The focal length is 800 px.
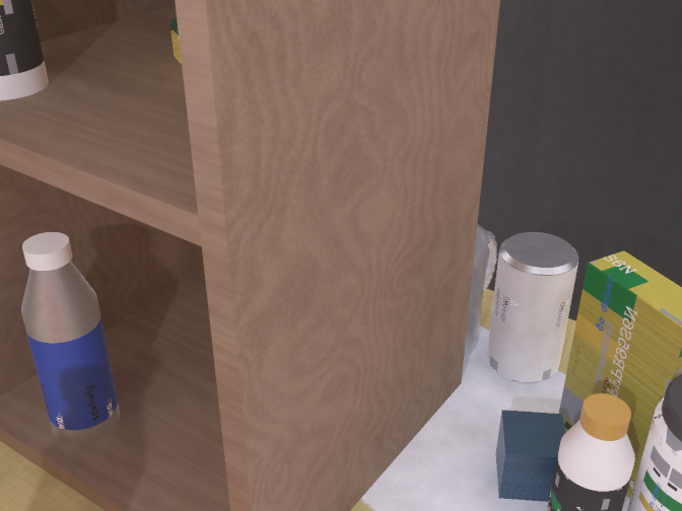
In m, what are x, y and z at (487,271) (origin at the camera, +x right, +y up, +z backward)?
(0.142, -0.015, -0.767)

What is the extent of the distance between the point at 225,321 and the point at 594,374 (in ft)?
1.045

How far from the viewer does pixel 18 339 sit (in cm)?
66.3

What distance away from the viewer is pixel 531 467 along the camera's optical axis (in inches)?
22.46

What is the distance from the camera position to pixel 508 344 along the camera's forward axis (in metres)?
0.681

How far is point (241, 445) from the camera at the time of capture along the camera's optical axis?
1.435 ft

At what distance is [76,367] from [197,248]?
248 mm

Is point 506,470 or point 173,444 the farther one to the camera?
point 173,444

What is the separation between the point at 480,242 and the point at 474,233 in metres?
0.102

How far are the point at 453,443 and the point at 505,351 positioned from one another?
0.326 feet

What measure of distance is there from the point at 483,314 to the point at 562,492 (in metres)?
0.286

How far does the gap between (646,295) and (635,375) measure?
0.199ft

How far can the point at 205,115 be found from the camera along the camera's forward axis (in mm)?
338

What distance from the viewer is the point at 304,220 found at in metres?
0.414

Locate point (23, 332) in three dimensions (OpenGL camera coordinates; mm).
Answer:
(-258, -63, -665)

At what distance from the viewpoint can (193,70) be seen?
1.086ft

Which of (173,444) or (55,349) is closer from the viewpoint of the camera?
(55,349)

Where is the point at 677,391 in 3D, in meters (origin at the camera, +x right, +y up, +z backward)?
(0.211, -0.086, -0.490)

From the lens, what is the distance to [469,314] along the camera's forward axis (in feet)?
2.319

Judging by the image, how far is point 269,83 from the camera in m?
0.357
